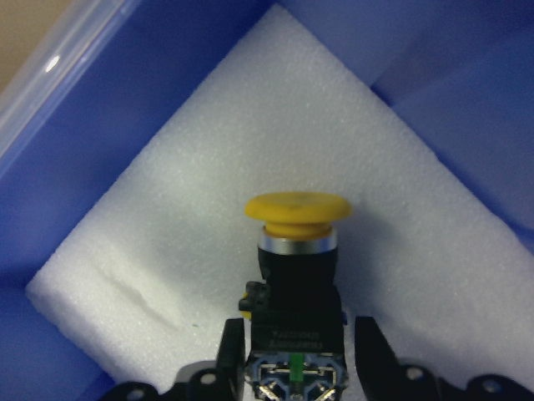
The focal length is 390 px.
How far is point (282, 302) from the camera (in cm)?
13.8
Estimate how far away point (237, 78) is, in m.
0.157
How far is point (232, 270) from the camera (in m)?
0.164
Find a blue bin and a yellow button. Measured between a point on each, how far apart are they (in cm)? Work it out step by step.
Blue bin: pixel (119, 64), depth ≈ 12.9 cm
Yellow button: pixel (301, 216), depth ≈ 13.1 cm
Offset in the image plane ≈ 7.9 cm
Depth offset = 13.1 - 12.9 = 0.2 cm
Straight-line distance = √(offset in the image plane² + depth offset²) = √(7.9² + 0.2²) = 7.9 cm
